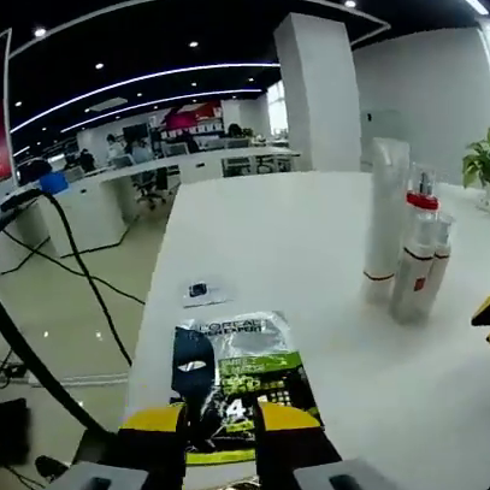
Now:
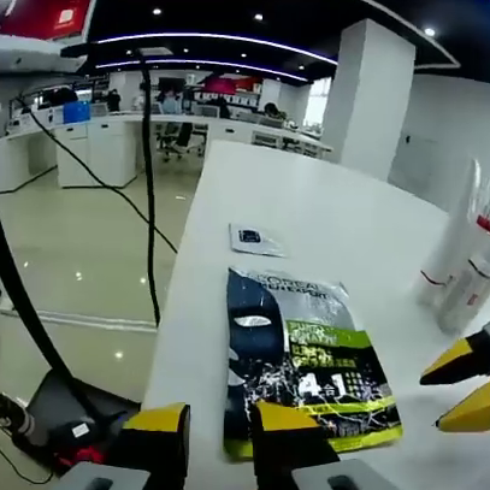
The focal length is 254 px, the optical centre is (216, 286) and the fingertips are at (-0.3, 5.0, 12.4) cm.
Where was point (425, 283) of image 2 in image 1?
[370, 282]
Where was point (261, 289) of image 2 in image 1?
[201, 338]
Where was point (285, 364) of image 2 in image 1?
[217, 394]
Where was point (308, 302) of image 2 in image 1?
[242, 338]
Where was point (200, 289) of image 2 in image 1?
[156, 347]
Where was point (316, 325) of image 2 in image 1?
[246, 358]
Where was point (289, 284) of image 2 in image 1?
[227, 327]
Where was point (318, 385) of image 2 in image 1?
[243, 408]
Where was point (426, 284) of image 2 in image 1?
[371, 283]
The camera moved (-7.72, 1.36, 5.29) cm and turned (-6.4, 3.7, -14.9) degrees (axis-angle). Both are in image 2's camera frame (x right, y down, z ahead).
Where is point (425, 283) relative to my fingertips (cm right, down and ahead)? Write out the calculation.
Match in image 1: (370, 282)
Lens distortion: too large to triangulate
Estimated depth ≈ 21.6 cm
Right of the camera ≈ 23.8 cm
Down from the camera ≈ -0.4 cm
Offset = (right, down, depth) - fingertips = (23.8, -0.4, 21.6) - (-0.3, 5.0, 12.4) = (24.1, -5.4, 9.2) cm
Between the fingers? no
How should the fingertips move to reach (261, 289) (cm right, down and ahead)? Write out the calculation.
Match in image 1: (201, 338)
Lens distortion: small
With the camera's turn undone = (201, 338) rotated by (6.4, -3.7, 14.9) degrees = (176, 302)
Parallax in x = 176 - 261 = -85 px
Pixels from centre = 176 - 216 = -40 px
Depth = (focal length · move right - pixels from centre · move ahead) / parallax = (254 · (-7.72) - (-40) · 5.29) / (-85) = (-1960.88 - (-211.6)) / (-85) = -1749.28 / (-85) = 20.6 cm
Right of the camera = (x - centre x) · depth / focal length = (261 - 216) · 20.6 / 254 = 3.6 cm
Down from the camera = (y - centre y) · depth / focal length = (289 - 286) · 20.6 / 254 = 0.2 cm
Offset = (right, down, depth) - fingertips = (3.6, 0.2, 20.6) - (-0.3, 5.0, 12.4) = (3.9, -4.8, 8.2) cm
Between the fingers? no
